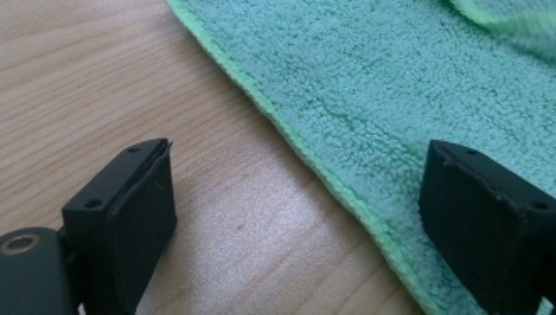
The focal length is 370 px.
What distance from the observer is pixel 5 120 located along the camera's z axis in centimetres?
11.7

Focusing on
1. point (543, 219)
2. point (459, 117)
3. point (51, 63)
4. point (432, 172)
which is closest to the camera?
point (543, 219)

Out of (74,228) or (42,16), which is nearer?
(74,228)

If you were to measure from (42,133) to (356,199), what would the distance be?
0.098 metres

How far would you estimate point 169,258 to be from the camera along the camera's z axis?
9.8 cm

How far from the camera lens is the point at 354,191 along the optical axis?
0.313 feet

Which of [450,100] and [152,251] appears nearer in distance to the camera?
[152,251]

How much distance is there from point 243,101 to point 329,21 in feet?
0.139

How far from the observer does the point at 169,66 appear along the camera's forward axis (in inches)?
5.06

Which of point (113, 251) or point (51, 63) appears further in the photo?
point (51, 63)

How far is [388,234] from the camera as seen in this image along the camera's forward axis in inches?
3.52

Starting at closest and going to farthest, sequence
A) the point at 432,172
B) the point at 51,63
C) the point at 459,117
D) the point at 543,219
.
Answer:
the point at 543,219
the point at 432,172
the point at 459,117
the point at 51,63

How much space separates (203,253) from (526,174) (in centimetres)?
9.1

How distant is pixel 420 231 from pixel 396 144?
2.4cm

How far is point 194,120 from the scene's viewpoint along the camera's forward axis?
0.119 metres

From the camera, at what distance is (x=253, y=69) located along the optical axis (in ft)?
0.370

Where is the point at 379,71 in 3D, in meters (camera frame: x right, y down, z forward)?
(0.032, -0.027, 0.116)

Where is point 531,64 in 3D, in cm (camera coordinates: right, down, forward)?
(8.5, -3.1, 12.3)

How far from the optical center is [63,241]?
0.065m

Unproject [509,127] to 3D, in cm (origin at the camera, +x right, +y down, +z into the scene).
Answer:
(6.8, -0.9, 10.7)

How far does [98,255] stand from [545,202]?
0.079m

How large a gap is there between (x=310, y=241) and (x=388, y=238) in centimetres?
2.2

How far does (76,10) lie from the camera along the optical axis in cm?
14.0
